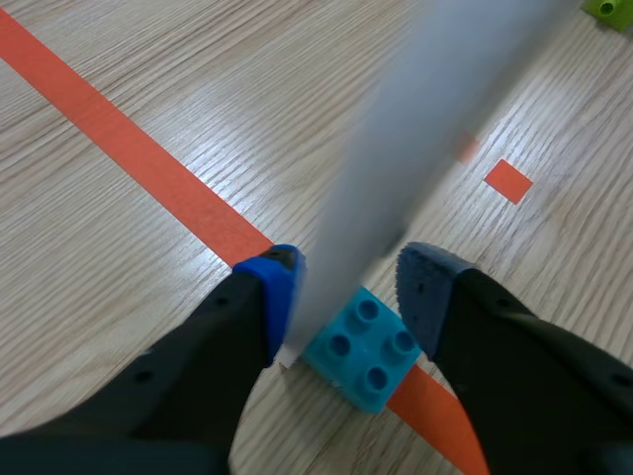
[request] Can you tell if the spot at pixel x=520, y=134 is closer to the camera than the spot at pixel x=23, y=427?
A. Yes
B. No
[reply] B
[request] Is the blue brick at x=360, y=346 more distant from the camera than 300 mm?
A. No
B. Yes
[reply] A
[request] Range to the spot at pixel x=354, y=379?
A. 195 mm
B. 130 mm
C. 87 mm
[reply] B
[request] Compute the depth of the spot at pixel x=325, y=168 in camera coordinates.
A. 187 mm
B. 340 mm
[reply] A
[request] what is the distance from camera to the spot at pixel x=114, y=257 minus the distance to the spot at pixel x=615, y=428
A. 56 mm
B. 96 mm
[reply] B
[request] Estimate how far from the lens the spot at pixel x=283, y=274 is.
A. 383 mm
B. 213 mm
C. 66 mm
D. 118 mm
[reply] D
